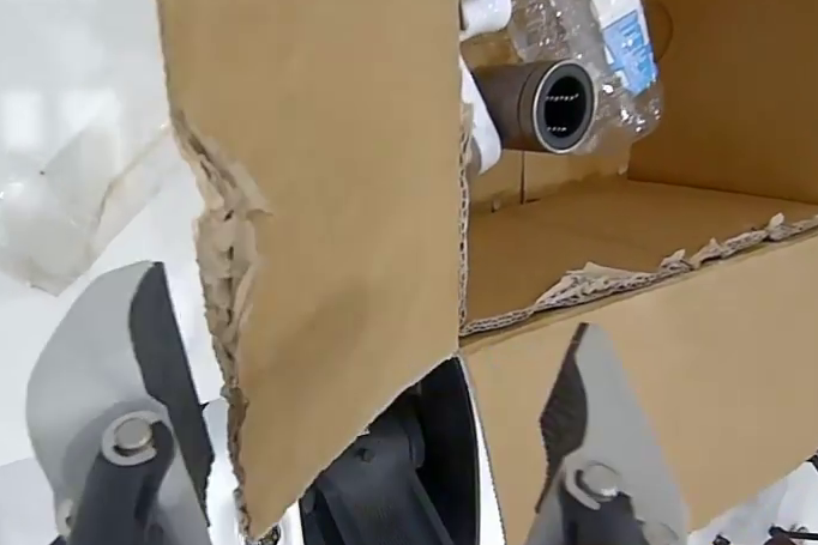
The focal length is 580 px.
What's the actual width across the dark cylinder located at column 537, row 102 in centimeters? Round it.
=> Measured across, the dark cylinder located at column 537, row 102 comes to 6 cm.
Along the viewing direction, how far away is the dark cylinder located at column 537, row 102 in centimeters? Round it.
=> Looking through the camera, the dark cylinder located at column 537, row 102 is about 30 cm away.
